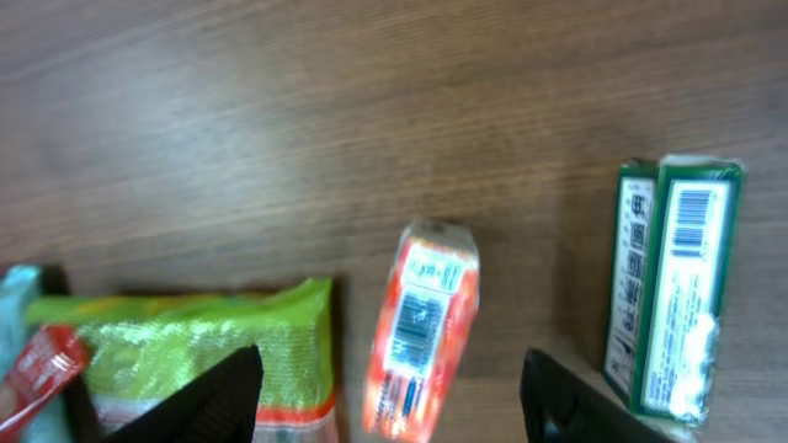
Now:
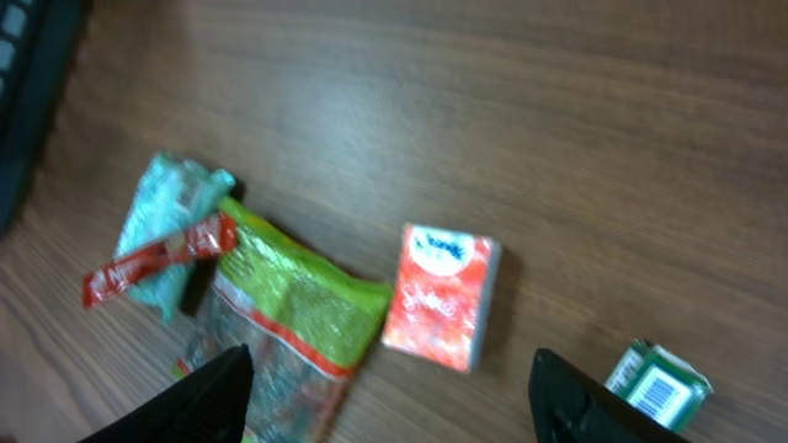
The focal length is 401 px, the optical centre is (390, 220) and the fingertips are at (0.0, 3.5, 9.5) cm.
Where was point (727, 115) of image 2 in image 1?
out of view
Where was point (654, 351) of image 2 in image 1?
[662, 164]
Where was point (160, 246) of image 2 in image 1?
out of view
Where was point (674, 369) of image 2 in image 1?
[697, 171]
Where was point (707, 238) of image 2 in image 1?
[637, 2]
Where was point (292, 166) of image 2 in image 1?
[104, 208]
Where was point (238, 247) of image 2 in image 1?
[97, 353]
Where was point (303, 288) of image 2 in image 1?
[215, 347]
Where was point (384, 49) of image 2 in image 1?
out of view
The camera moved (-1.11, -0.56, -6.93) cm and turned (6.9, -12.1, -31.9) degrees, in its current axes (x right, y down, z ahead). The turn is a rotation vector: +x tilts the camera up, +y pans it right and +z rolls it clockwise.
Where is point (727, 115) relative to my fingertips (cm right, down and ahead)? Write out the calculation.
Same point in image 1: out of view, so can't triangulate
Depth by eye ≈ 20.2 cm
Right of the camera ≈ 17.2 cm
Down from the camera ≈ -5.4 cm
Offset = (right, down, depth) - fingertips = (17.2, -5.4, 20.2) - (0.0, 3.5, 9.5) = (17.2, -8.9, 10.7) cm
Between the fingers? no
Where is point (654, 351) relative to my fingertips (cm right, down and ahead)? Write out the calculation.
Same point in image 1: (662, 164)
Lens distortion: small
Corrected for the turn = (662, 164) rotated by (-6.9, 12.1, 31.9) degrees = (781, 414)
Disparity in x = 781 - 654 = 127 px
Pixels from centre = 781 - 390 = 391 px
Depth = (focal length · move right - pixels from centre · move ahead) / disparity = (401 · (-1.11) - 391 · (-6.93)) / 127 = (-445.11 - (-2709.63)) / 127 = 2264.52 / 127 = 17.8 cm
Right of the camera ≈ 11.9 cm
Down from the camera ≈ 5.9 cm
Offset = (right, down, depth) - fingertips = (11.9, 5.9, 17.8) - (0.0, 3.5, 9.5) = (11.9, 2.4, 8.3) cm
Between the fingers? no
